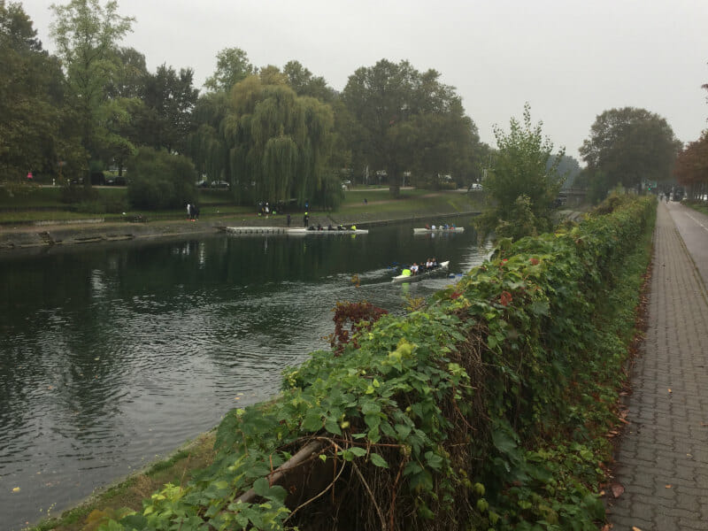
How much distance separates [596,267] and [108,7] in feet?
182

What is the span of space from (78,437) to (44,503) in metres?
2.54

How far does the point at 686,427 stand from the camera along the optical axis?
7.12 meters

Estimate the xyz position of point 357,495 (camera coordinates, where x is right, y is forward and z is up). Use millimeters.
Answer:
(25, 3359, -1415)

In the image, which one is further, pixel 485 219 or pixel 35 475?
pixel 485 219

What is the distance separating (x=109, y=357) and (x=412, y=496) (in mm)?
15368

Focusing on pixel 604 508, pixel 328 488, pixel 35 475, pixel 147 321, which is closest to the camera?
pixel 328 488

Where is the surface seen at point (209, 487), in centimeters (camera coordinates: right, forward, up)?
(-78, 292, -119)

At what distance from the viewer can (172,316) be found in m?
21.8

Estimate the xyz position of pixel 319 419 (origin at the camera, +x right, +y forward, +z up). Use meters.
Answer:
(-0.21, 3.22, -0.91)

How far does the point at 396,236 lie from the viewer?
177ft

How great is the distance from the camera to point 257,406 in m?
3.95

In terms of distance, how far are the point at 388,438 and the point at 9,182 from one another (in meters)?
46.4

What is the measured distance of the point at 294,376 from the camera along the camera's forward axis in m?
5.05

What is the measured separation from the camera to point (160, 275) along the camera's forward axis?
1201 inches

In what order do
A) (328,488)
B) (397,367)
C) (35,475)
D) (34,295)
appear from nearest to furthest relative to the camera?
(328,488), (397,367), (35,475), (34,295)

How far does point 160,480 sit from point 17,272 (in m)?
26.2

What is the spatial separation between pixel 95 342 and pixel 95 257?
20785 millimetres

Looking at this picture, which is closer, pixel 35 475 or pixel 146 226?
pixel 35 475

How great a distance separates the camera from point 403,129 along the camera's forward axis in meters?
77.9

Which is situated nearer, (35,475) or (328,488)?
(328,488)

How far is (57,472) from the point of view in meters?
10.3

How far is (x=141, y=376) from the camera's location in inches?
601
